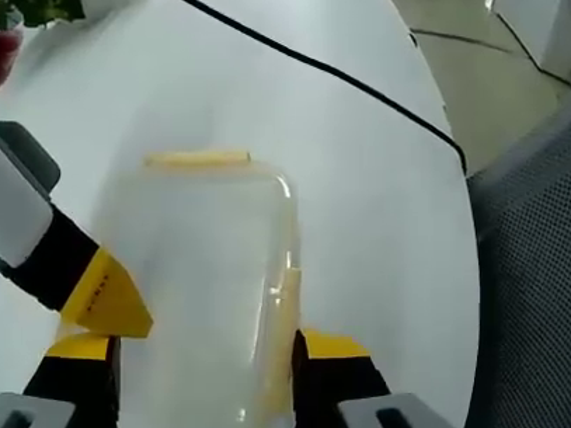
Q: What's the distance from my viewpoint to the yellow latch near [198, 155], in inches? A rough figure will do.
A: 10 in.
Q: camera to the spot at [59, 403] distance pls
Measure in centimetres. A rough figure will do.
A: 5 cm.
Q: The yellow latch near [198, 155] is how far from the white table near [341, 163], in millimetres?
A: 123 mm.
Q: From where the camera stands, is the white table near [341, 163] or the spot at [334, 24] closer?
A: The white table near [341, 163].
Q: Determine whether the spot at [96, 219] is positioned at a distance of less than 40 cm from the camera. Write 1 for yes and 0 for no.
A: 1
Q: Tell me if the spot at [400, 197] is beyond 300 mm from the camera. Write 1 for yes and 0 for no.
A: 0
